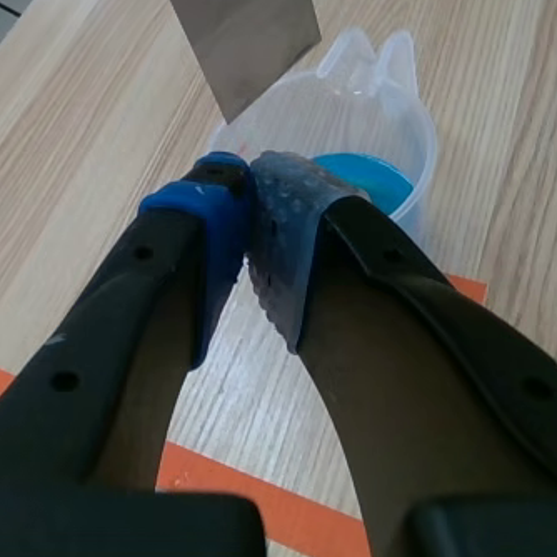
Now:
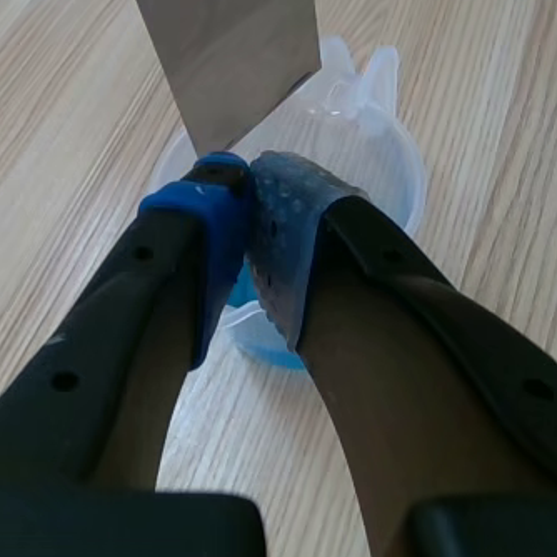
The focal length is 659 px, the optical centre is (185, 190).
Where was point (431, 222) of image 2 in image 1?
[455, 187]
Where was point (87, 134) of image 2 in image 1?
[142, 135]
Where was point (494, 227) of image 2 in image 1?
[514, 188]
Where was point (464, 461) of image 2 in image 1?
on the gripper
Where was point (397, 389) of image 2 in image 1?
on the gripper
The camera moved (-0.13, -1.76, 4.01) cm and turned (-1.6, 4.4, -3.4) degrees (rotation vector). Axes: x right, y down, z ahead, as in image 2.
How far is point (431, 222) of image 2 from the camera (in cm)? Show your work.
Match in image 1: (455, 187)
Lens distortion: small
Without the rotation = (455, 187) rotated by (1.6, -4.4, 3.4) degrees = (398, 183)
Parallax in y = 183 - 222 = -39 px
Pixels from centre = 183 - 190 = -7 px
Depth = (focal length × move down - pixels from centre × move ahead) / parallax = (659 × (-1.76) - (-7) × 4.01) / (-39) = (-1159.84 - (-28.07)) / (-39) = -1131.77 / (-39) = 29.0 cm
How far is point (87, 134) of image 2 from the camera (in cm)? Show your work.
Match in image 1: (142, 135)
Lens distortion: small
Without the rotation = (142, 135) rotated by (1.6, -4.4, 3.4) degrees = (95, 112)
Parallax in y = 112 - 134 = -22 px
Pixels from centre = 112 - 190 = -78 px
Depth = (focal length × move down - pixels from centre × move ahead) / parallax = (659 × (-1.76) - (-78) × 4.01) / (-22) = (-1159.84 - (-312.78)) / (-22) = -847.06 / (-22) = 38.5 cm
